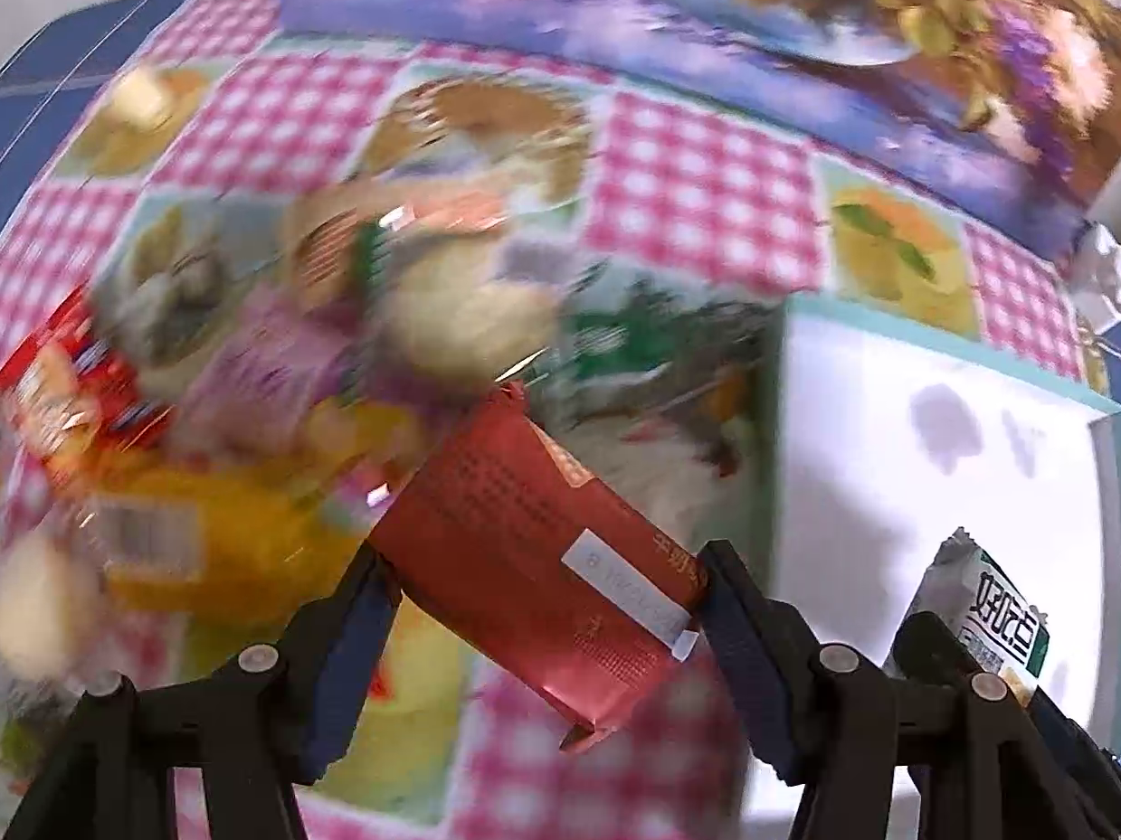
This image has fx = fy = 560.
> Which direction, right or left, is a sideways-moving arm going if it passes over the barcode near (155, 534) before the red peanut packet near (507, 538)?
right
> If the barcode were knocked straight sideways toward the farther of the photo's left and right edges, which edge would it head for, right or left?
right
